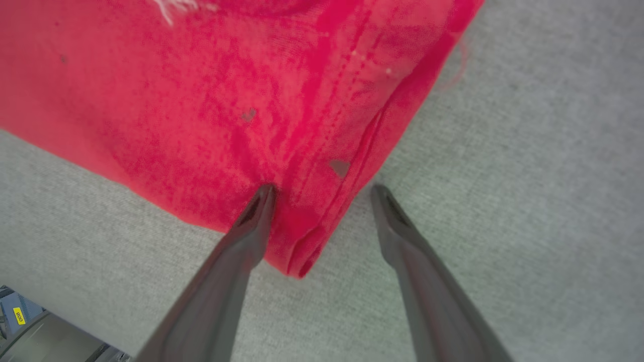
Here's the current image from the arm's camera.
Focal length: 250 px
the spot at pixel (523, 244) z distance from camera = 9.8 centimetres.
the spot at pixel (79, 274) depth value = 12.6 centimetres.
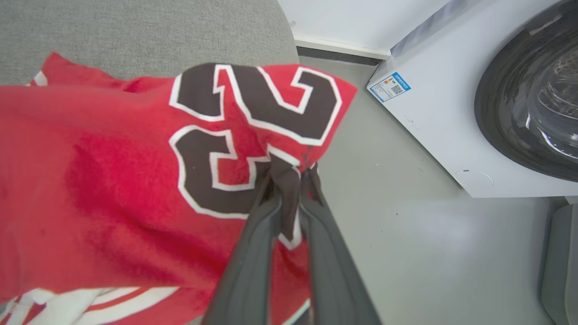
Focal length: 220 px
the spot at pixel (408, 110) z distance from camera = 74.3 centimetres.
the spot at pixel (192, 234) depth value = 12.8 centimetres.
